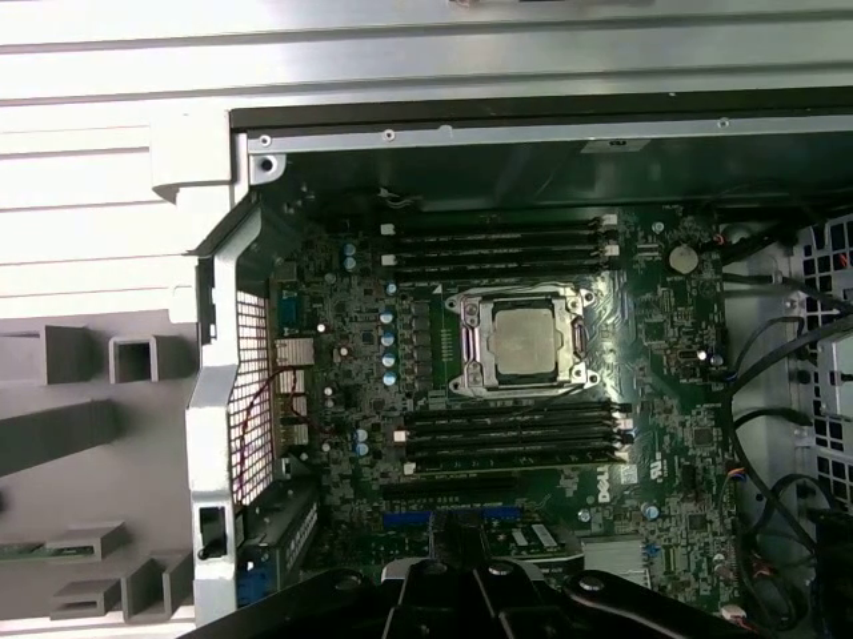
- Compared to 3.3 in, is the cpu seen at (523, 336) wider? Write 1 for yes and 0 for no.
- 0
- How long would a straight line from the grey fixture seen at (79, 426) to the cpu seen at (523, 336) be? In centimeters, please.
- 29.5 cm
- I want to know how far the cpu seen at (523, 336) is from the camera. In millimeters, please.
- 354 mm
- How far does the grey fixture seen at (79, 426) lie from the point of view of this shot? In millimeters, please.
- 337 mm
